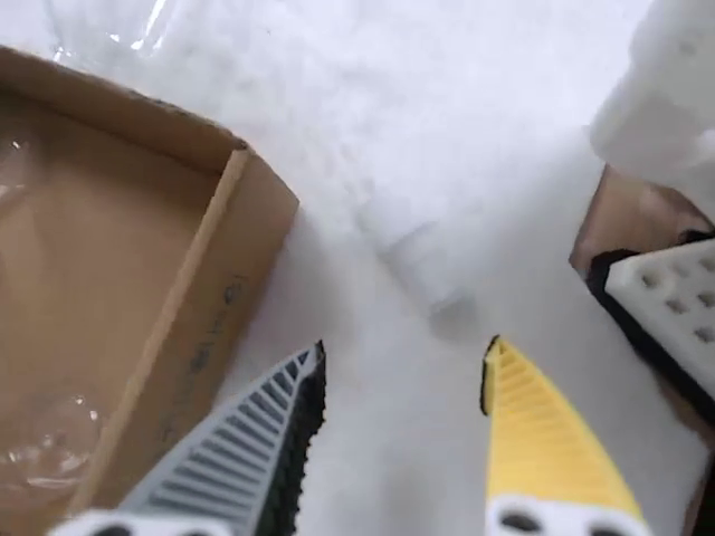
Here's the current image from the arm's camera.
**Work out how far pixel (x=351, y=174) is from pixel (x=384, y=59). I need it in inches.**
Around 1.9in.

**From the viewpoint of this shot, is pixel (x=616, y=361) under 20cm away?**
Yes.

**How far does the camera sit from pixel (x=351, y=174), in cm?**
18.8cm, roughly.

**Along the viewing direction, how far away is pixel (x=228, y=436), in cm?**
That's 9.6cm.

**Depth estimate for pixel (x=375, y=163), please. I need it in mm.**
Its depth is about 187mm.

